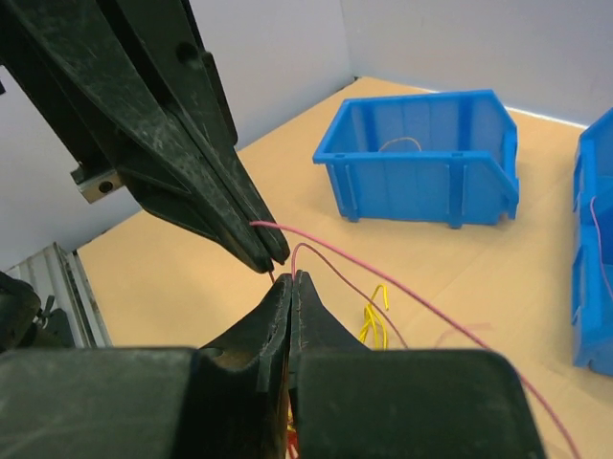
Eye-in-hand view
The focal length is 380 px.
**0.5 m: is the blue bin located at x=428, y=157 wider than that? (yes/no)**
No.

